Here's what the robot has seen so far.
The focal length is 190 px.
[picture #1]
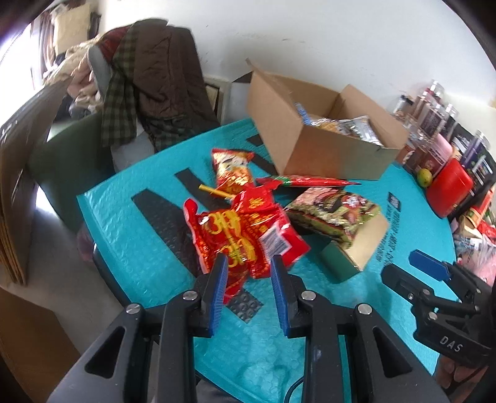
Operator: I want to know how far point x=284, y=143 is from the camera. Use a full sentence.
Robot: Seen from the camera, point x=284, y=143 lies at a depth of 9.2 inches.
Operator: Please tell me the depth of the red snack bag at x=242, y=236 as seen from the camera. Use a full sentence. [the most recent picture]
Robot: Looking through the camera, the red snack bag at x=242, y=236 is about 6.3 inches away.
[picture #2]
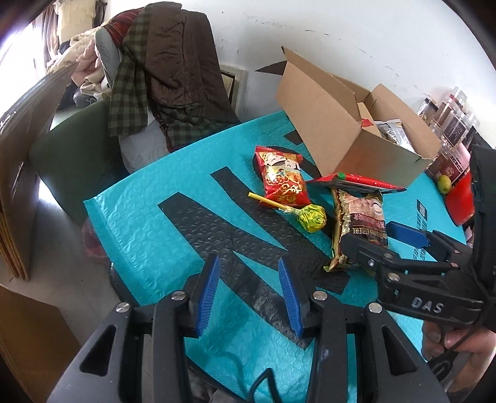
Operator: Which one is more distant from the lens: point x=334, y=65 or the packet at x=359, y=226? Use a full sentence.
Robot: Comparing point x=334, y=65 with the packet at x=359, y=226, the object at greater depth is point x=334, y=65.
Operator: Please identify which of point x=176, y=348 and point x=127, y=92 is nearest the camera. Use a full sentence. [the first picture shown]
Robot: Of point x=176, y=348 and point x=127, y=92, the camera is closer to point x=176, y=348.
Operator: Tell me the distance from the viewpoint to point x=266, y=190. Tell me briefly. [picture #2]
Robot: Point x=266, y=190 sits 7.0 inches from the camera.
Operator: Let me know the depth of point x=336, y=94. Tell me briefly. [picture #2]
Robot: The depth at point x=336, y=94 is 6.4 inches.
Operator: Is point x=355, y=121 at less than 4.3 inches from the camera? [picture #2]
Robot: Nope.
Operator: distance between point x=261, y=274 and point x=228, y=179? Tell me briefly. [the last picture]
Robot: distance from point x=261, y=274 to point x=228, y=179 is roughly 3.8 inches
